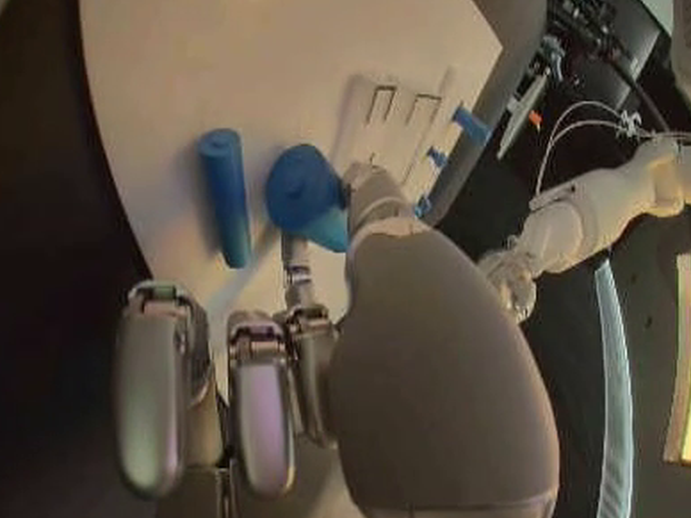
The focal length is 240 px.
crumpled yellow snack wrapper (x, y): No crumpled yellow snack wrapper visible.
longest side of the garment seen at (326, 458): No garment in this image.
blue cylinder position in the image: (223, 198)
